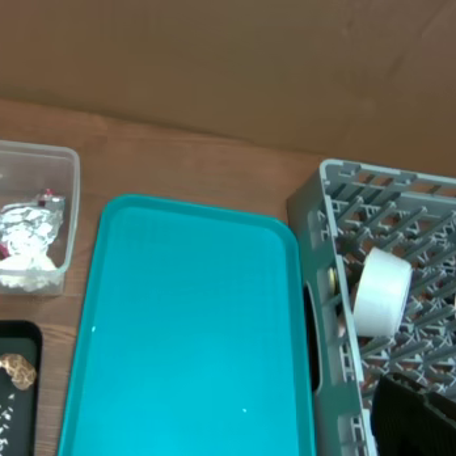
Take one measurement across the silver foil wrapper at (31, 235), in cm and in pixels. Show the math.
Real span ~ 6.9 cm
Edges: (19, 203), (38, 253)
Apparent span = sqrt((38 - 19)**2 + (253 - 203)**2) = 53 px
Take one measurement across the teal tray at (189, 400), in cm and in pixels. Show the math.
Real span ~ 30.6 cm
Edges: (79, 333), (305, 333)
Apparent span = 305 - 79 = 226 px
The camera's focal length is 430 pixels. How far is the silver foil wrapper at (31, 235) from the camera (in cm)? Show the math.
Depth = focal length * real span / apparent span = 430 * 6.9 / 53 = 56.0 cm
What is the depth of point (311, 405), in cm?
53.8
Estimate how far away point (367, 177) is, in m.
0.660
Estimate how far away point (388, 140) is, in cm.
74.1
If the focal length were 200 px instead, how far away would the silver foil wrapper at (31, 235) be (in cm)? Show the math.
Depth = focal length * real span / apparent span = 200 * 6.9 / 53 = 26.0 cm
